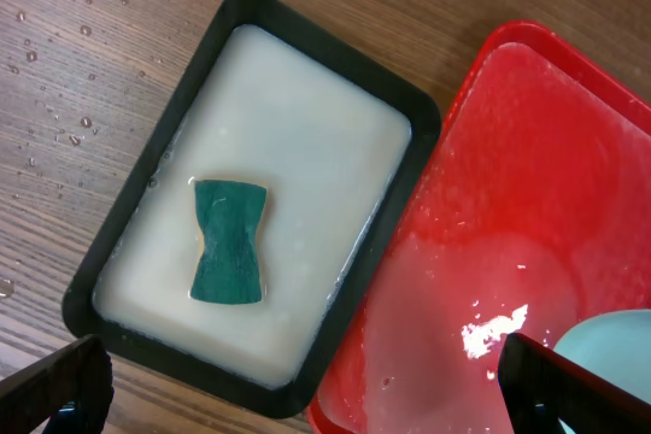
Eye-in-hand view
From the fingertips, how far forward (along the gripper axis) is the soft green sponge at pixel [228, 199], in inches? Leave out the unit.
Answer:
7.5
lateral offset of the soft green sponge from the gripper fingers, in inches?
Answer:
left by 2.2
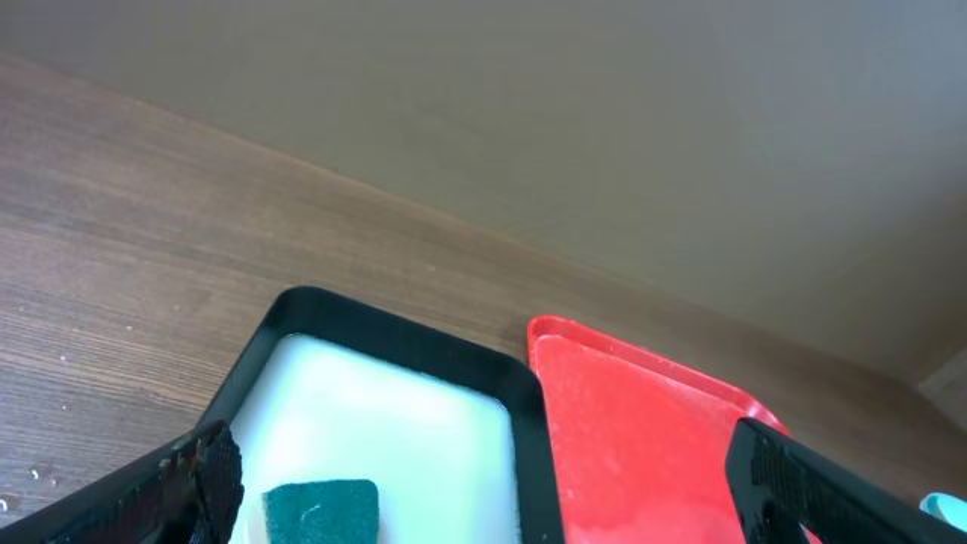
From the fingertips, how far forward (along the gripper axis) is the soft green sponge, in inches? Leave out the unit.
Answer:
2.9
lateral offset of the soft green sponge from the gripper fingers, in inches?
Answer:
left by 2.8
